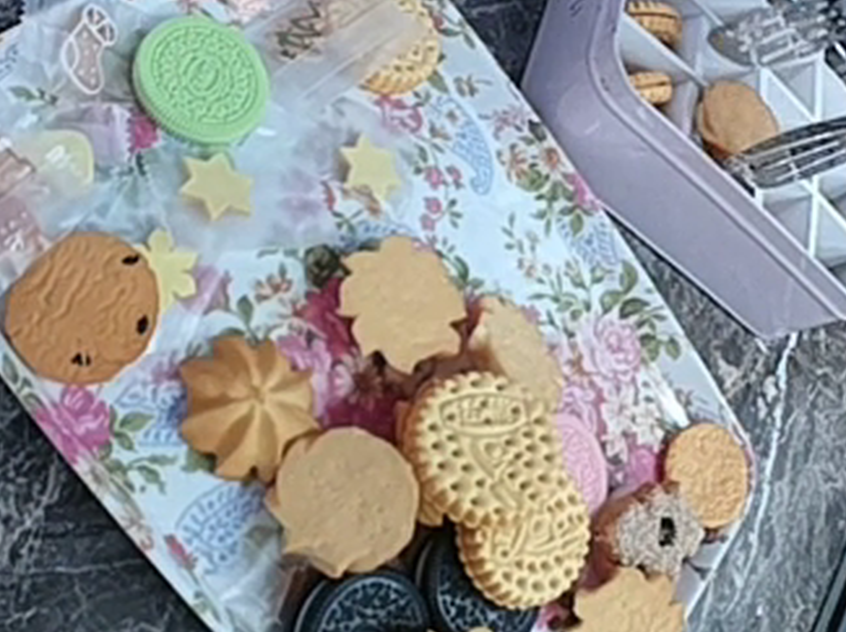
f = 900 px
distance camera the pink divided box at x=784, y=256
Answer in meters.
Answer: 0.331
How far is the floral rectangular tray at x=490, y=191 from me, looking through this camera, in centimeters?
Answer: 32.2
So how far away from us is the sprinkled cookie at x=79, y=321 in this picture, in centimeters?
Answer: 23.2
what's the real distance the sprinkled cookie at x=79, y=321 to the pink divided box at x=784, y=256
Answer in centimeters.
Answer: 27.3
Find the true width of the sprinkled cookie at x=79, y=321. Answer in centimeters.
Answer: 4.3
